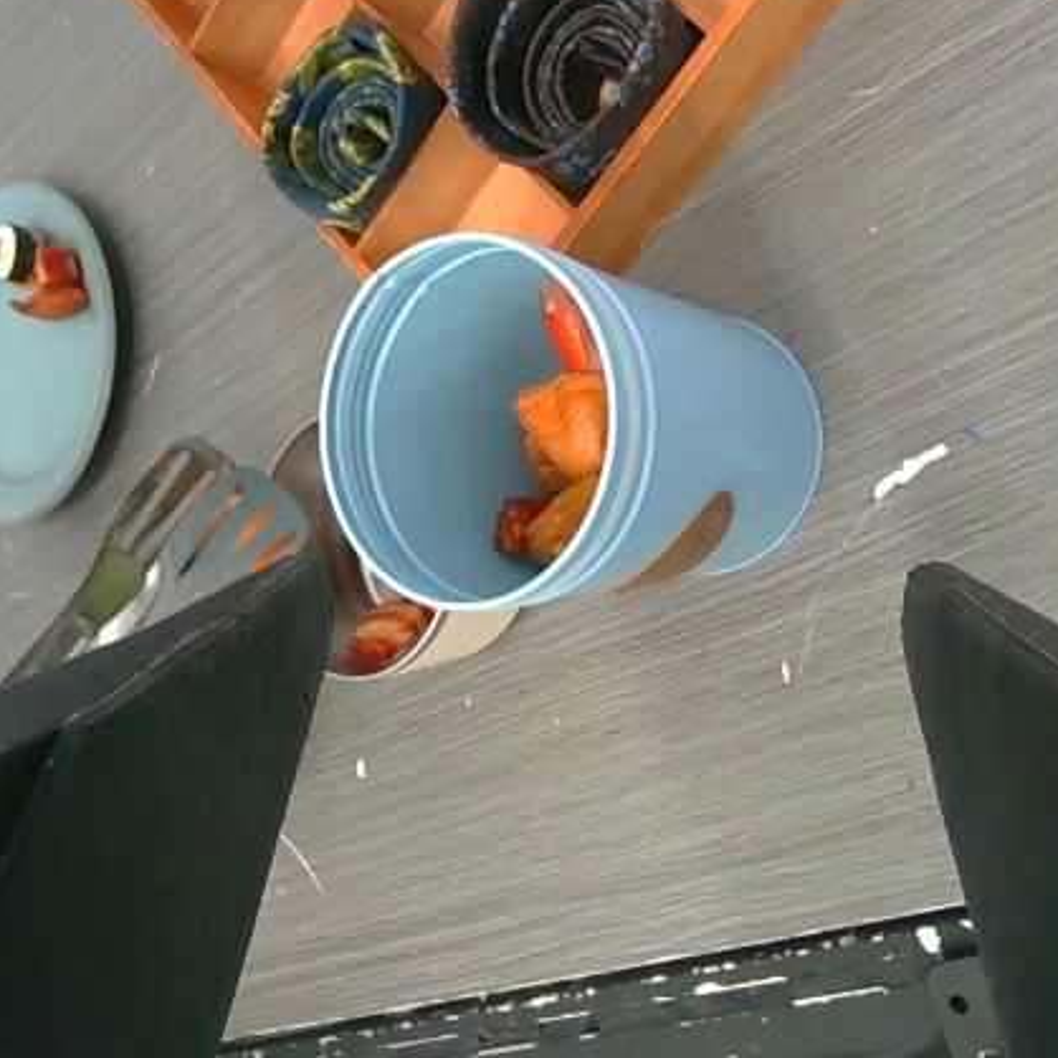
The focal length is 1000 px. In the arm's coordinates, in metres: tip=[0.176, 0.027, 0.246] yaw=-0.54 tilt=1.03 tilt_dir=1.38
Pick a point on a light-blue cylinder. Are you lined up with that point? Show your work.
Light-blue cylinder: pixel (692, 439)
Spot straight below the gripper: (956, 543)
Gap right in the picture ≈ -0.047 m
Gap up in the picture ≈ 0.032 m
Picture right, in the arm's axes = (cos(yaw), sin(yaw)) = (cos(-0.54), sin(-0.54)) = (0.858, -0.514)
Picture up, in the arm's axes = (-sin(yaw), cos(yaw)) = (0.514, 0.858)
Move = gap right × picture right + gap up × picture up = -0.047 × (0.858, -0.514) + 0.032 × (0.514, 0.858) = (-0.024, 0.052) m
Target = tip + move = (0.176, 0.027) + (-0.024, 0.052) = (0.152, 0.079) m
Distance to move = √((-0.024)² + 0.052²) = 0.057 m
Lined up (within 0.02 m)? 0.057 ≥ 0.02, so no
